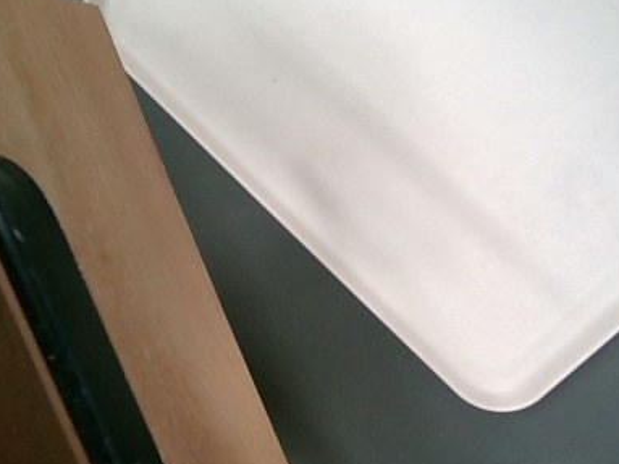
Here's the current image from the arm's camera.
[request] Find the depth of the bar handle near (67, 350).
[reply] 122 millimetres
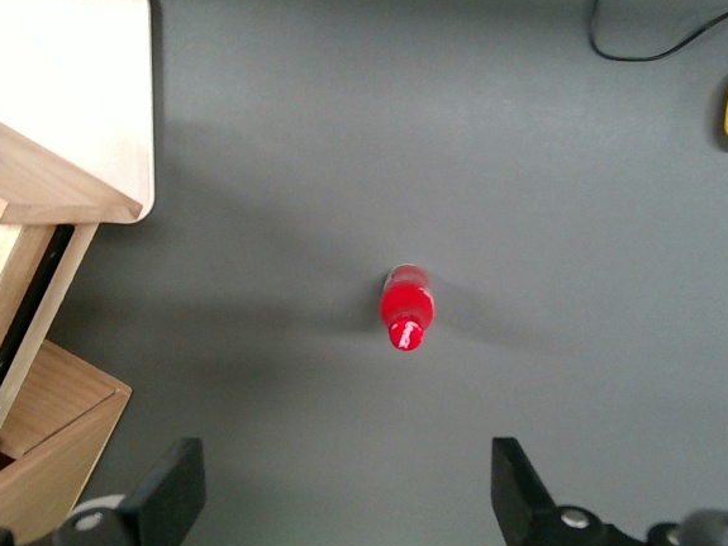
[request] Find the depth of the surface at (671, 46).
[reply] 509 millimetres
